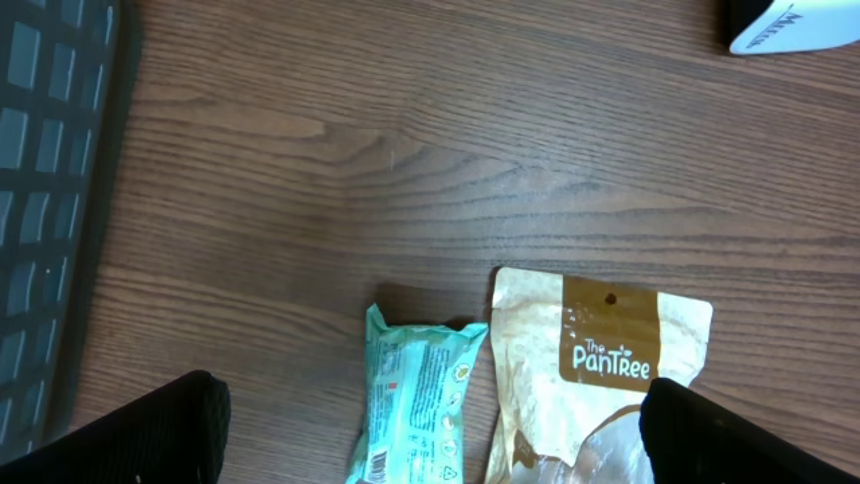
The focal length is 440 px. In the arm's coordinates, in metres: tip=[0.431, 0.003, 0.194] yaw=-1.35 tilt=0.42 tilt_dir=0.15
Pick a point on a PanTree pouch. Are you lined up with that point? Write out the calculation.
PanTree pouch: at (589, 336)
Where the gripper would land: (419, 281)
Gap right in the picture ≈ 0.107 m
Gap up in the picture ≈ -0.031 m
Picture right, in the arm's axes = (cos(yaw), sin(yaw)) = (cos(-1.35), sin(-1.35)) = (0.219, -0.976)
Picture up, in the arm's axes = (-sin(yaw), cos(yaw)) = (0.976, 0.219)
Move = gap right × picture right + gap up × picture up = 0.107 × (0.219, -0.976) + (-0.031) × (0.976, 0.219) = (-0.007, -0.111) m
Goal = tip + move = (0.431, 0.003) + (-0.007, -0.111) = (0.424, -0.108) m
Distance to move = √((-0.007)² + (-0.111)²) = 0.111 m
Lined up (within 0.02 m)? 0.111 ≥ 0.02, so no
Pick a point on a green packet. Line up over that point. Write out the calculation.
Green packet: at (419, 356)
Where the gripper would land: (419, 281)
Gap right in the picture ≈ 0.000 m
Gap up in the picture ≈ -0.042 m
Picture right, in the arm's axes = (cos(yaw), sin(yaw)) = (cos(-1.35), sin(-1.35)) = (0.219, -0.976)
Picture up, in the arm's axes = (-sin(yaw), cos(yaw)) = (0.976, 0.219)
Move = gap right × picture right + gap up × picture up = 0.000 × (0.219, -0.976) + (-0.042) × (0.976, 0.219) = (-0.041, -0.009) m
Goal = tip + move = (0.431, 0.003) + (-0.041, -0.009) = (0.390, -0.006) m
Distance to move = √((-0.041)² + (-0.009)²) = 0.042 m
Already lined up (within 0.02 m)? 0.042 ≥ 0.02, so no
